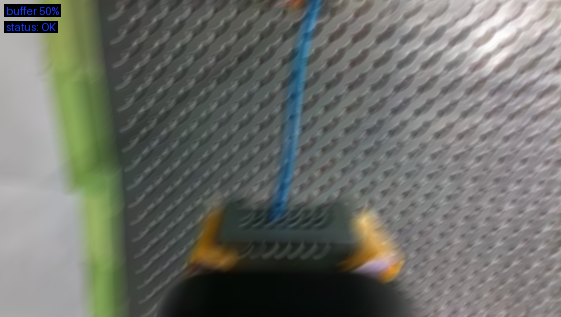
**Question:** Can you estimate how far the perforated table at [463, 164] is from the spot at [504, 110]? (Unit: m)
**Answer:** 0.057m

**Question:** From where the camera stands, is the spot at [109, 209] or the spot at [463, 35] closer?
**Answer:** The spot at [463, 35]

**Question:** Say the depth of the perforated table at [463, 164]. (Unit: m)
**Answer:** 0.366m

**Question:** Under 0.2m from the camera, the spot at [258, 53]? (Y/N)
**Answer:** N

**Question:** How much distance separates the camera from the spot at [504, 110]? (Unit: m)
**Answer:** 0.346m

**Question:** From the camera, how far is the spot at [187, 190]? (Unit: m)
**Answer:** 0.403m

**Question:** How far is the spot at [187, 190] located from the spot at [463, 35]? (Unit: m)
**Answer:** 0.288m

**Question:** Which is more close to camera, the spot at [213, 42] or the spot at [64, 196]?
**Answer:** The spot at [213, 42]

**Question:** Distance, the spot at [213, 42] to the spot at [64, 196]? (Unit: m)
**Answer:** 0.230m

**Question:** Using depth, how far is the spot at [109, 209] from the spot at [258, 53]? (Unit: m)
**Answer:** 0.227m

